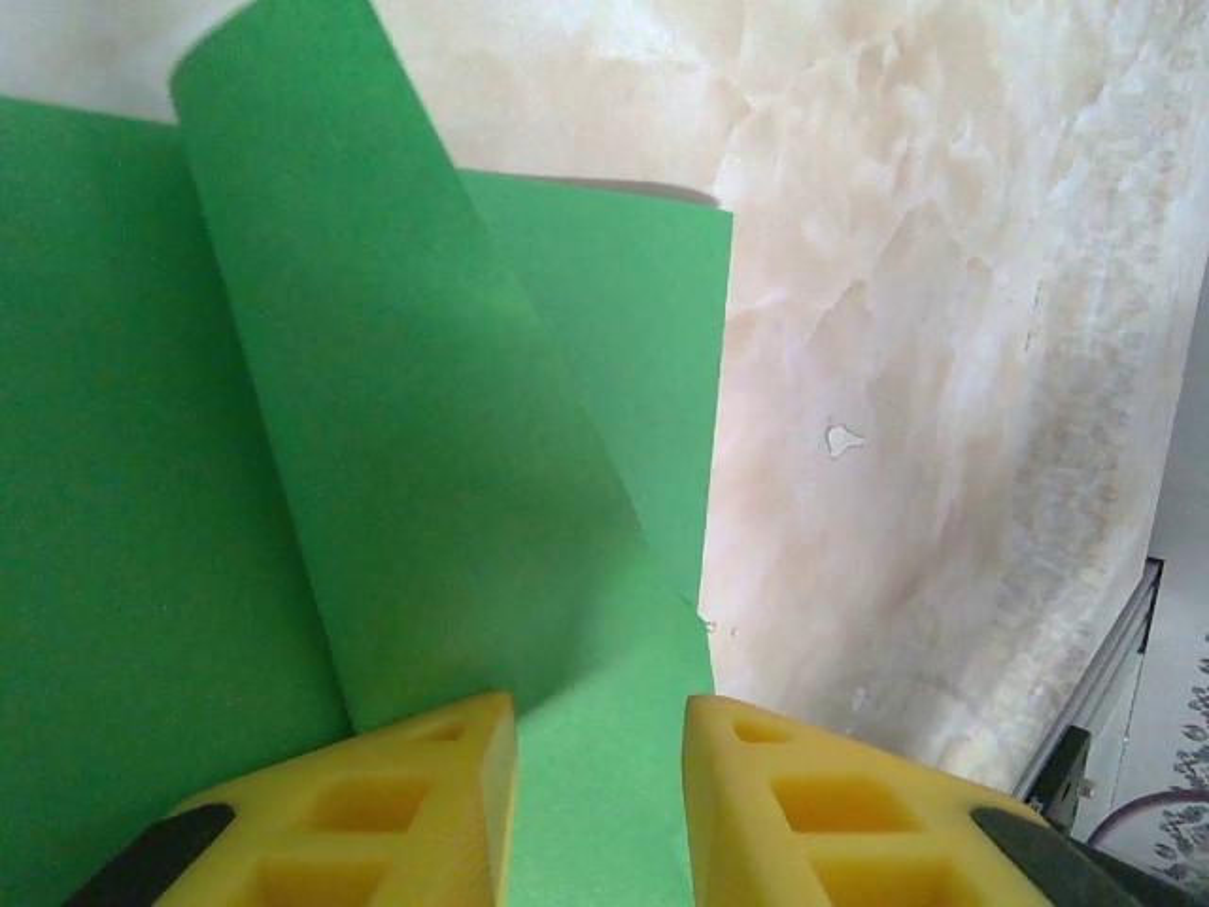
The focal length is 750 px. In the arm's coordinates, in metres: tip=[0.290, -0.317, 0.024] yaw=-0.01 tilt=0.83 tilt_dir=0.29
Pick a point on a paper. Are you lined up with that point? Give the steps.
Paper: at (112, 473)
Spot straight below the gripper: (567, 713)
Offset right in the picture ≈ -0.045 m
Offset up in the picture ≈ 0.040 m
Picture right, in the arm's axes = (cos(yaw), sin(yaw)) = (cos(-0.01), sin(-0.01)) = (1.000, -0.010)
Picture up, in the arm's axes = (-sin(yaw), cos(yaw)) = (0.010, 1.000)
Move = offset right × picture right + offset up × picture up = -0.045 × (1.000, -0.010) + 0.040 × (0.010, 1.000) = (-0.045, 0.040) m
New position = tip + move = (0.290, -0.317) + (-0.045, 0.040) = (0.245, -0.277) m
Length of the move = √((-0.045)² + 0.040²) = 0.060 m
Lined up (within 0.02 m)? 0.060 ≥ 0.02, so no
